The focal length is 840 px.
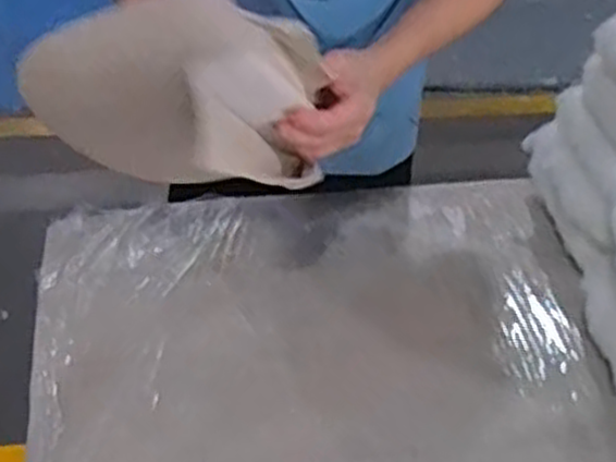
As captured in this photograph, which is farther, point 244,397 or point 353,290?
point 353,290

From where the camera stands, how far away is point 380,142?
3.676 feet

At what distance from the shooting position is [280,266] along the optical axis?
103.1 centimetres

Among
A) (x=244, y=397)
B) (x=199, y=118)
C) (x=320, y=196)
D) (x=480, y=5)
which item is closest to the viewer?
(x=199, y=118)

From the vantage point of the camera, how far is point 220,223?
3.579ft

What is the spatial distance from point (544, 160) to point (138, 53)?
586 millimetres

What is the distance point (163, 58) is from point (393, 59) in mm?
298

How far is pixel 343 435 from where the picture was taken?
84.3 centimetres

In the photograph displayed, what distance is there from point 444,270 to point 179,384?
36.1cm

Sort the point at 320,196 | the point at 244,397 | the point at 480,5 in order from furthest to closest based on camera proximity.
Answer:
1. the point at 320,196
2. the point at 480,5
3. the point at 244,397

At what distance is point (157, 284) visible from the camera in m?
0.99

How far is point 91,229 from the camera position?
1.06 meters

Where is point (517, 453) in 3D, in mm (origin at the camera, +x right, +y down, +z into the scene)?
(206, 220, 838)

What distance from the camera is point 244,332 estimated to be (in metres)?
0.94

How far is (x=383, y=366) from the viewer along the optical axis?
0.92m

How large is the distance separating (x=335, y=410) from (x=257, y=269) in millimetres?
230

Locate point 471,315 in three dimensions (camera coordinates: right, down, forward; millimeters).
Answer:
(186, 97, 975)

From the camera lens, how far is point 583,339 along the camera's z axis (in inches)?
37.68

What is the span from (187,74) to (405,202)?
1.831ft

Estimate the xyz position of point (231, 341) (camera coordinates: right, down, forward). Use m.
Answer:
(-0.086, 0.124, 0.930)

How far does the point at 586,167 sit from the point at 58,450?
0.66m

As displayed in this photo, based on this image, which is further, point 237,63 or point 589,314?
point 589,314

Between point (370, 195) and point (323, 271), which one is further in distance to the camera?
point (370, 195)
